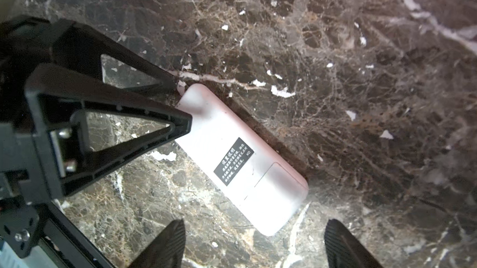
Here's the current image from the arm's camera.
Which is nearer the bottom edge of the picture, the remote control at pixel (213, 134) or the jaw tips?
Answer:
The jaw tips are nearer the bottom of the picture than the remote control at pixel (213, 134).
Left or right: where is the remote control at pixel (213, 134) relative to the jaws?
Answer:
Left, that's it.
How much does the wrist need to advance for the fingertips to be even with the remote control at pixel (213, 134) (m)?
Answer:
Roughly 0.079 metres.
